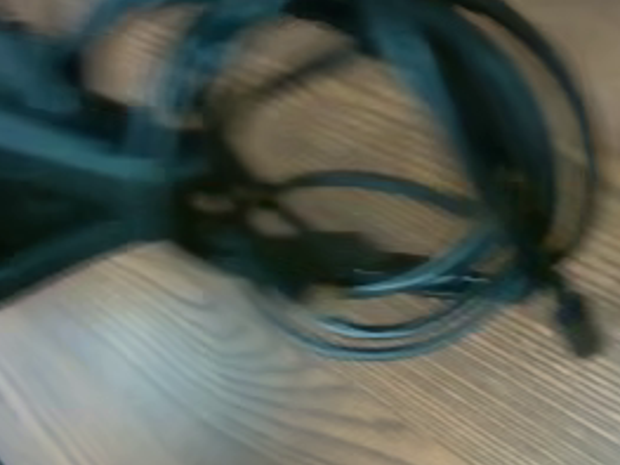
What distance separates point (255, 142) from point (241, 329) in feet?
0.394

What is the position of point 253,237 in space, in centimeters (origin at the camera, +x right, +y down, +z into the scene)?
(-1.3, 0.1, 18.8)

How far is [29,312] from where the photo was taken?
0.726 m

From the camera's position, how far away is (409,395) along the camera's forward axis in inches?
15.73

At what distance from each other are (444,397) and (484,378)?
1.08 inches

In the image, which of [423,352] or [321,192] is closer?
[423,352]

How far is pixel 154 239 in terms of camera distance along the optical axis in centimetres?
18.4

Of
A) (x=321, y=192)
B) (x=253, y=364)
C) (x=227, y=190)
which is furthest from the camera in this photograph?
(x=253, y=364)

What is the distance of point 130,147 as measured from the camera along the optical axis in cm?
18.0

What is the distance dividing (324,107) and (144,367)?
0.248 metres

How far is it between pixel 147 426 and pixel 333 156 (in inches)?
10.24

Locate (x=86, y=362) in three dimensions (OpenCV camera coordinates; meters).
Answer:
(-0.179, 0.107, 0.647)

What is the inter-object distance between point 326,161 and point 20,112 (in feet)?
0.936

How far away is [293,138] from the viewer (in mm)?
481

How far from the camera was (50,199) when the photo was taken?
0.623ft

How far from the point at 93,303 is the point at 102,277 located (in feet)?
0.079

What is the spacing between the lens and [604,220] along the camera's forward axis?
0.325 m

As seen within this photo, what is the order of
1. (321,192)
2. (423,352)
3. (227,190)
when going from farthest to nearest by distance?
(321,192) > (423,352) > (227,190)

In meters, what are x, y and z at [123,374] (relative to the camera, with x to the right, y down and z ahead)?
(-0.140, 0.110, 0.605)

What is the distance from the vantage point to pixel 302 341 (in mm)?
461

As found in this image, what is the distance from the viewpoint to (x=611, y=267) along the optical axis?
0.321 metres
